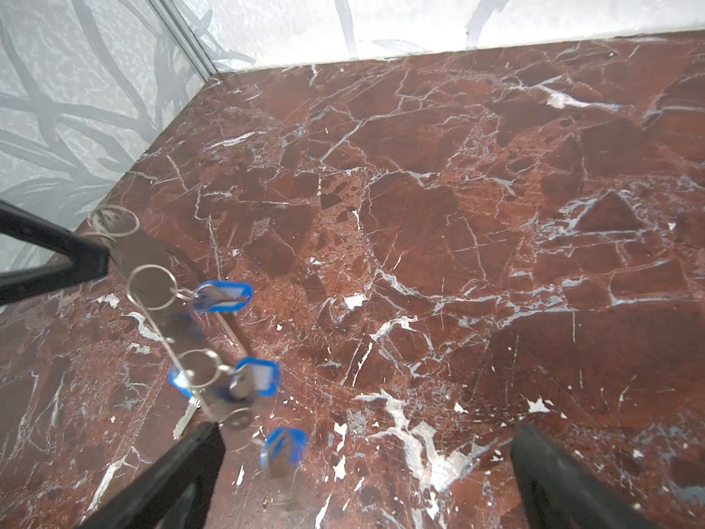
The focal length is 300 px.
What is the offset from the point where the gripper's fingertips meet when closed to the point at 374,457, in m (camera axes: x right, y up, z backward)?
(0.014, -0.077, -0.116)

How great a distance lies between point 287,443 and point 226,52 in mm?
739

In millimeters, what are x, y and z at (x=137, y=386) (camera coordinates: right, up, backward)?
(-222, -118, -313)

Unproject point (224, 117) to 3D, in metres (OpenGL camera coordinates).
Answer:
(-0.229, 0.246, -0.546)

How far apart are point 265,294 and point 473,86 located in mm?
341

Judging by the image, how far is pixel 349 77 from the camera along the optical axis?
0.472 meters

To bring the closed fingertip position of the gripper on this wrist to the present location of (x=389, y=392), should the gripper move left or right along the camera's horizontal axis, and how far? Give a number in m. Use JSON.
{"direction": "right", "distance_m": 0.027}

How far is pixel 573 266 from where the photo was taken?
0.226 m

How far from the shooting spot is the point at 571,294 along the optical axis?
217 mm

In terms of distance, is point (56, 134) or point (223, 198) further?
point (56, 134)

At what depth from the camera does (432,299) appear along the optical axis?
0.251 metres

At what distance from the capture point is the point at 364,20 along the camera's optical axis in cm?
47.9

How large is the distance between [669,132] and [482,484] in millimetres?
316

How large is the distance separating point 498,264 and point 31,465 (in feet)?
1.611

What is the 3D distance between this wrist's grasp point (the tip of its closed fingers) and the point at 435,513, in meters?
0.140

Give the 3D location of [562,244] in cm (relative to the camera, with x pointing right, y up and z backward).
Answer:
(17.1, 1.5, -23.7)

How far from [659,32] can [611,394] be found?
370 mm

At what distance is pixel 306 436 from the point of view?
0.762 feet

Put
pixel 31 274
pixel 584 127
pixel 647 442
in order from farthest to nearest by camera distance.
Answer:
pixel 584 127 → pixel 647 442 → pixel 31 274

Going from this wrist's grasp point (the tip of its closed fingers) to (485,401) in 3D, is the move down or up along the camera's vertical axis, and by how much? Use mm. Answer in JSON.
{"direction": "down", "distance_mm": 38}

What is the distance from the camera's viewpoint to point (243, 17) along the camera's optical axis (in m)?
0.575

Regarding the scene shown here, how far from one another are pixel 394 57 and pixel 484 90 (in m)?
0.173

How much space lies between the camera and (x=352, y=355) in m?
0.251

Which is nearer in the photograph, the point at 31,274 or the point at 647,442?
the point at 31,274

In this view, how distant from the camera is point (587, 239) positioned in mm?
233

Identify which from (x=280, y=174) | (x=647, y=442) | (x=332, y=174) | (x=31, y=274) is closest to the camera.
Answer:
(x=31, y=274)

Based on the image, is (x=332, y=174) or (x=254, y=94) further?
(x=254, y=94)
